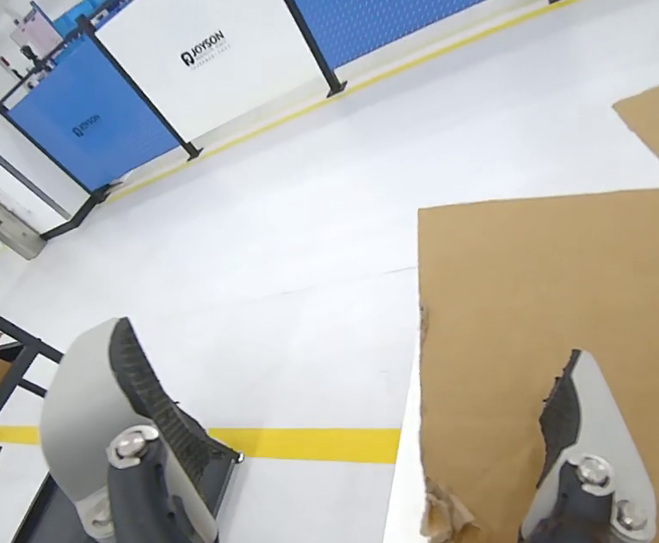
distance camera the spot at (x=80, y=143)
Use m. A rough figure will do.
3.8 m

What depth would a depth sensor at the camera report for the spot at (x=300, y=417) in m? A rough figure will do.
1.2 m

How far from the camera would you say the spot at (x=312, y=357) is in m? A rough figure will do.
1.4 m

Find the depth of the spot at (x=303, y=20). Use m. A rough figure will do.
2.8 m

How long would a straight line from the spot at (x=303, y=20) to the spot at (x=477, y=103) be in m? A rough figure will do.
1.4 m

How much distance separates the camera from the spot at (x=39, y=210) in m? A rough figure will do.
3.8 m

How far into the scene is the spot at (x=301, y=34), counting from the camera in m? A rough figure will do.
2.8 m

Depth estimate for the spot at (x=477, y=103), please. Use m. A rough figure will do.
2.0 m

